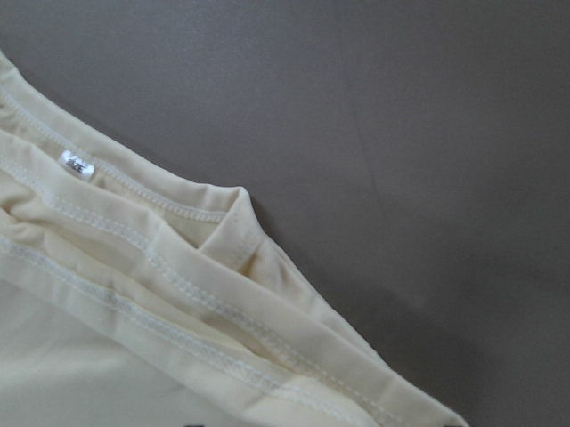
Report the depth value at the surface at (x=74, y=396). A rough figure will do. 18 centimetres.
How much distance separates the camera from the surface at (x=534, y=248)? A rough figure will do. 15 centimetres.
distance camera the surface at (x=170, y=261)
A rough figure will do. 17 centimetres.
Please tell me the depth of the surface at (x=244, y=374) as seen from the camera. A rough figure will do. 16 centimetres.
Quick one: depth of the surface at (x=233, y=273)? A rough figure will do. 16 centimetres.
